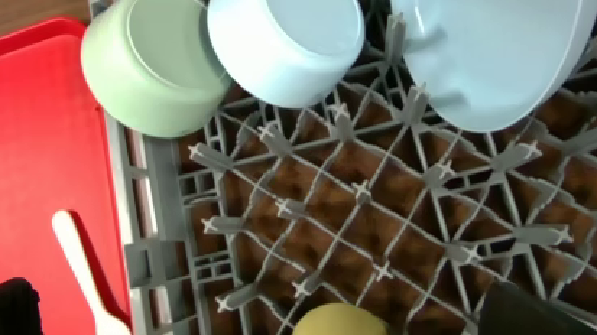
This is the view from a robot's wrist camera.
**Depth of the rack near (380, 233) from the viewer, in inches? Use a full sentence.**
The distance from the camera to the rack near (380, 233) is 15.1 inches.

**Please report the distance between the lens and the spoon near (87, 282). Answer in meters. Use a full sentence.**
The spoon near (87, 282) lies at roughly 0.410 meters from the camera.

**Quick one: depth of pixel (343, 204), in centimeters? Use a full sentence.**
From the lens, pixel (343, 204) is about 39.1 centimeters away.

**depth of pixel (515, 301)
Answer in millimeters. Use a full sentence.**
The depth of pixel (515, 301) is 89 millimeters.

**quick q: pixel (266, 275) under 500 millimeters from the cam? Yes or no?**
Yes.

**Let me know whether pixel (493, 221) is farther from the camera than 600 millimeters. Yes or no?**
No.

